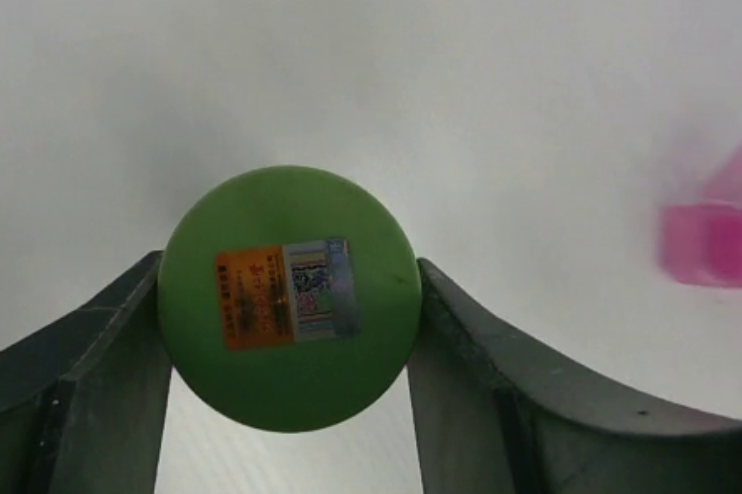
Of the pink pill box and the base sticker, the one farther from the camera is the pink pill box.
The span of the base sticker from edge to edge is 2.4 cm.
